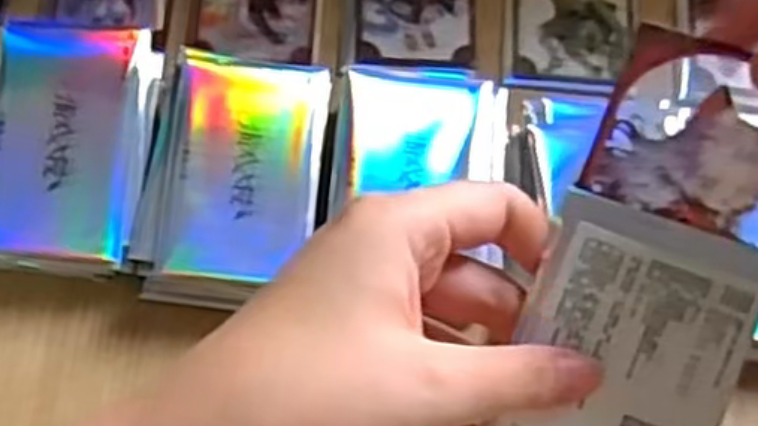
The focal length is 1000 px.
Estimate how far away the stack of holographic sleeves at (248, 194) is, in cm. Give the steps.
Opposite edges: (251, 64), (218, 308)
Actual size: about 9.9 cm
Apparent size = sqrt((251 - 218)^2 + (308 - 64)^2) = 246 px
Distance from the camera = focal length * actual size / apparent size = 1000 * 9.9 / 246 = 40.2 cm
